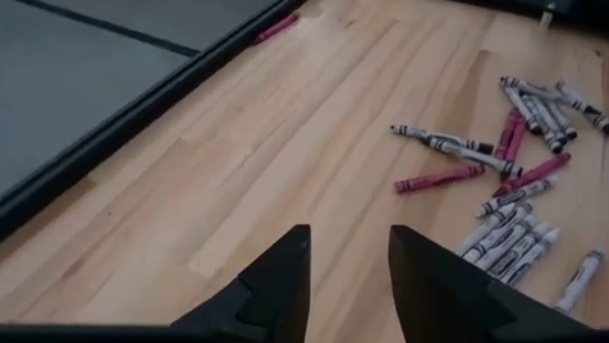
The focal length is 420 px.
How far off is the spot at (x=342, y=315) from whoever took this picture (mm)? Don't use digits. two hundred sixty-two millimetres
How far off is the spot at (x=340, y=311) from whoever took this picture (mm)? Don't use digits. two hundred sixty-four millimetres
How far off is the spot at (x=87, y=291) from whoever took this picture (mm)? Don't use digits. two hundred seventy-six millimetres
